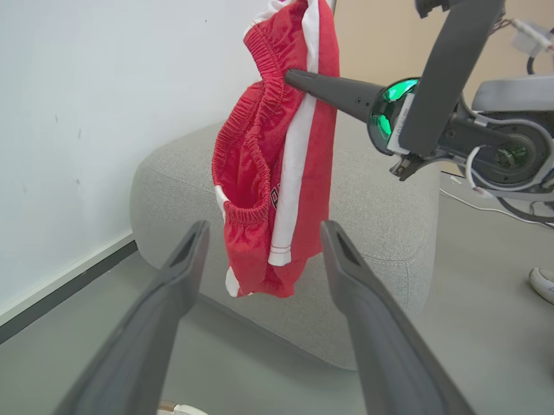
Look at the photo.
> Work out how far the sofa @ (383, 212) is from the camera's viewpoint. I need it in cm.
42.5cm
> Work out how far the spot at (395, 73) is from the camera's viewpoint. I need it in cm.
112.6cm
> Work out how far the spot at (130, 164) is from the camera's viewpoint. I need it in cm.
63.6cm
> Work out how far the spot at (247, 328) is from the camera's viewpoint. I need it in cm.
58.6cm
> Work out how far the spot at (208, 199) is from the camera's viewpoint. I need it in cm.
45.1cm
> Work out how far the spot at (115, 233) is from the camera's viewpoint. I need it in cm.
65.6cm
